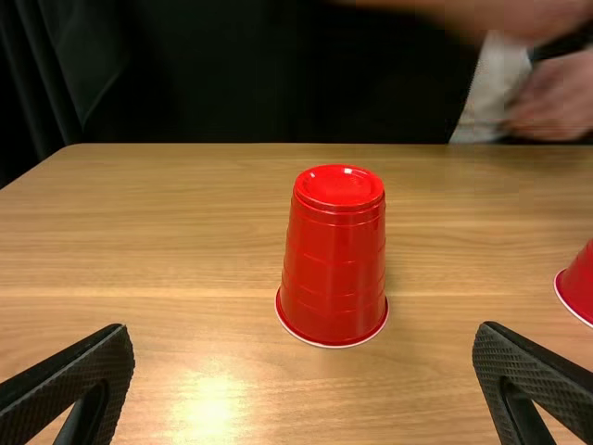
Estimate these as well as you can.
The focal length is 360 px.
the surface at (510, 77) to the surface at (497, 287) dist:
40.5 centimeters
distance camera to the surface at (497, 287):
32.3 centimeters
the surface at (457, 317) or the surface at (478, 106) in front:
The surface at (457, 317)
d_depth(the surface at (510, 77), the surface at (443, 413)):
33.7 centimeters
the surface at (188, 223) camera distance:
40.8 centimeters
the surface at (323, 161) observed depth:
54.9 centimeters
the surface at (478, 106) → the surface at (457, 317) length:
43.6 centimeters
